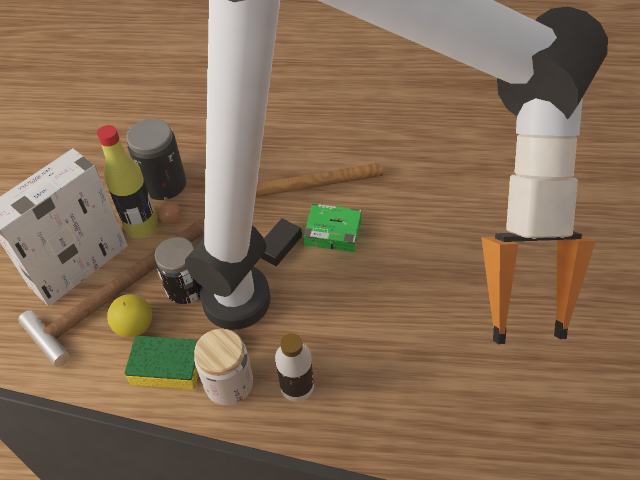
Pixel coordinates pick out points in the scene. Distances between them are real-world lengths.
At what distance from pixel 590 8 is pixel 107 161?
1.142 meters

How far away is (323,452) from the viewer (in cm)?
101.9

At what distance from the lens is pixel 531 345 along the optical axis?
43.74 inches

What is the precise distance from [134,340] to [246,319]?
0.570ft

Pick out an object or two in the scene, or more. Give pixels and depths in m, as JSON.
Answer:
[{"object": "hammer", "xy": [89, 305], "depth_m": 1.156}, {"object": "box", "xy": [59, 226], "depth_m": 1.106}]

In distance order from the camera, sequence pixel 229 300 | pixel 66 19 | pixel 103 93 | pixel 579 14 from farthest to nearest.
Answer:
pixel 66 19
pixel 103 93
pixel 229 300
pixel 579 14

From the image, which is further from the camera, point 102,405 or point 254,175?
point 102,405

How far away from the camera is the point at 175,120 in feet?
4.751

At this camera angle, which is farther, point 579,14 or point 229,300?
point 229,300

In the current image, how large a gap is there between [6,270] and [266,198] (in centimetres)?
46.7

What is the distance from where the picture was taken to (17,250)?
106.7cm

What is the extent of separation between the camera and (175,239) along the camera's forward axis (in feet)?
3.711

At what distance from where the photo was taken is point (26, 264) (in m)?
1.096

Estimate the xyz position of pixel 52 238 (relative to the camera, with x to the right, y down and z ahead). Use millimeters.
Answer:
(-414, -2, 1108)

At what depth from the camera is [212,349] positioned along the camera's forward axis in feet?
3.291

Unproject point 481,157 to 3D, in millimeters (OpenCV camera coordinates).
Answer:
(306, -156, 1357)

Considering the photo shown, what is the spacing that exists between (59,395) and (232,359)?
29.8cm

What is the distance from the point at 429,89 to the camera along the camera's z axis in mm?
1478
